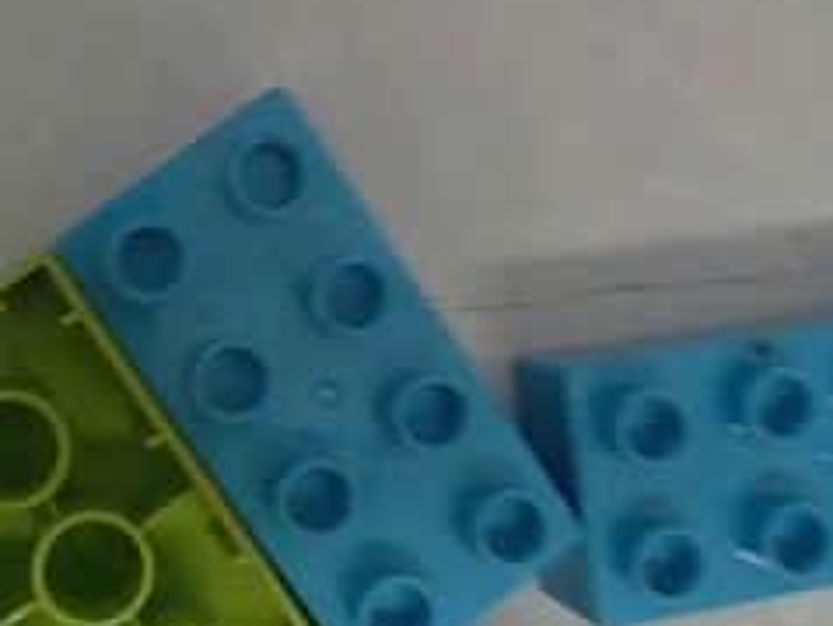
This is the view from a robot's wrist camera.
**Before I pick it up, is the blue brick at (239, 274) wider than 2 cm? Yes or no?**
yes

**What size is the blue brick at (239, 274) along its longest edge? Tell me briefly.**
Looks like 6.2 cm.

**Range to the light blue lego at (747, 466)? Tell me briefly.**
16.2 cm or so.

